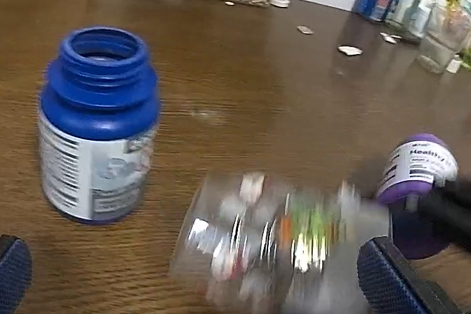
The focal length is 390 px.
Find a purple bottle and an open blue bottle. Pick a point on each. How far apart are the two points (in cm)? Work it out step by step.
Purple bottle: at (419, 173), depth: about 21.6 cm
Open blue bottle: at (99, 129), depth: about 17.1 cm
Difference in the image plane: about 18.9 cm
Depth difference = 21.6 - 17.1 = 4.5 cm
Distance = sqrt(difference in the image plane^2 + depth difference^2) = sqrt(18.9^2 + 4.5^2) = 19.4 cm
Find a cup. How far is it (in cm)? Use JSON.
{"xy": [278, 249], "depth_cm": 15.5}
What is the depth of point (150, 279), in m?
0.19
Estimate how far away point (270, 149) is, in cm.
30.6
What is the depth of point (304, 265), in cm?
15.0
